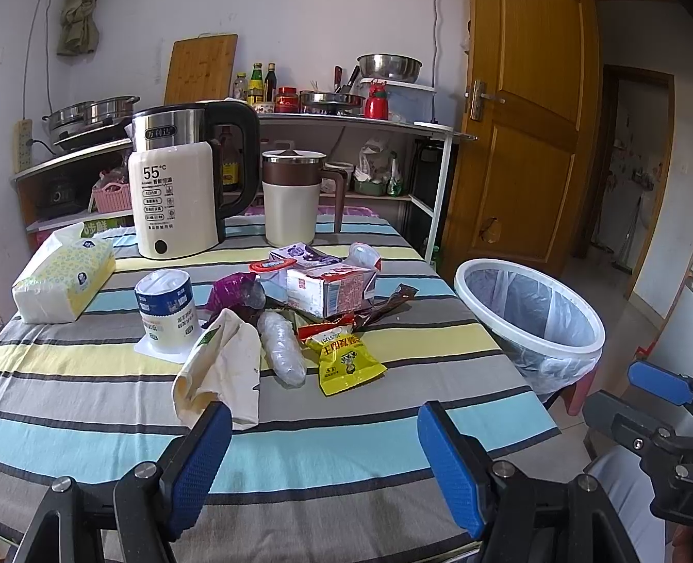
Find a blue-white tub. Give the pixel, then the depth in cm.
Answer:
(165, 311), 22.0 cm

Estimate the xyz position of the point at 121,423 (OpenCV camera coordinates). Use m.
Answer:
(-0.159, 0.096, 0.165)

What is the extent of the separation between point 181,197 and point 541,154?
1459 mm

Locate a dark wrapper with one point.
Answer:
[384,305]

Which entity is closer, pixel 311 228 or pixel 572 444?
pixel 572 444

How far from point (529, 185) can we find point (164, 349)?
1.524 m

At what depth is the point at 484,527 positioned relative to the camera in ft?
0.174

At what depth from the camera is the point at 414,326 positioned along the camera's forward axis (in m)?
0.310

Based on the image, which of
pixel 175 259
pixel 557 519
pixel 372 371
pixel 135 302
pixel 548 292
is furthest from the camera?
pixel 548 292

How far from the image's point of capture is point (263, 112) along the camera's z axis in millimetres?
1119

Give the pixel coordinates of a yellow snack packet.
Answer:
(345, 361)

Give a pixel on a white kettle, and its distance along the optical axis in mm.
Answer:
(175, 208), 374 mm

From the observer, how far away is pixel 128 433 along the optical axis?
16.0cm

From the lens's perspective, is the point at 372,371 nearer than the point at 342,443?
No

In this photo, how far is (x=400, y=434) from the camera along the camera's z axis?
19.4 cm

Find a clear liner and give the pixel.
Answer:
(528,315)

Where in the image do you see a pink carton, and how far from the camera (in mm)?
[330,290], 263 mm

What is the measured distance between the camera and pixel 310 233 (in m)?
0.461

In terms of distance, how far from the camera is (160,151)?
33.7 cm

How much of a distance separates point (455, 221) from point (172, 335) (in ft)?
4.204

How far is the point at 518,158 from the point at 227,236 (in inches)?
50.46

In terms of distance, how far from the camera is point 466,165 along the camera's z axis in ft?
3.924

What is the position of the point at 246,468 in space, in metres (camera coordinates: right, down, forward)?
(-0.059, 0.110, 0.158)
